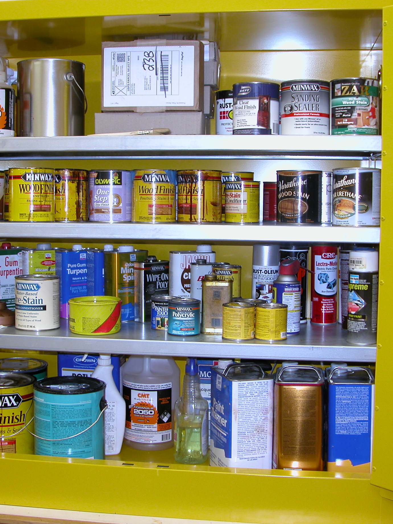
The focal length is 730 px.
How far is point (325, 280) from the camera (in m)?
1.866
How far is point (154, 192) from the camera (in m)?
1.719
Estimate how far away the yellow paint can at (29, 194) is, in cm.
173.9
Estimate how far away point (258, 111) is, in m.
1.623
